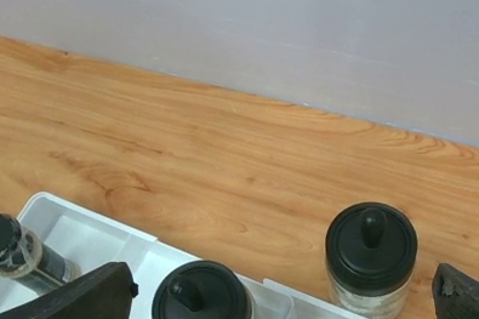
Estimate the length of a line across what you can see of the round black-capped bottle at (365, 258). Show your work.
Real size ≈ 5.9 cm
Endpoints: (326, 248), (412, 271)
Size in pixels = √((412 - 326)² + (271 - 248)²) = 89 px
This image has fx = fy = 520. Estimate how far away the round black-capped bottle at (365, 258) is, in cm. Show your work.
Depth = focal length · real size / size in pixels = 520 · 5.9 / 89 = 34.5 cm
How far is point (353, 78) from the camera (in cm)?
48.0
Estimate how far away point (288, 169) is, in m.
0.51
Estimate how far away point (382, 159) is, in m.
0.51
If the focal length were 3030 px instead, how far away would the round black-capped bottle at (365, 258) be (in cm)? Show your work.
Depth = focal length · real size / size in pixels = 3030 · 5.9 / 89 = 200.9 cm
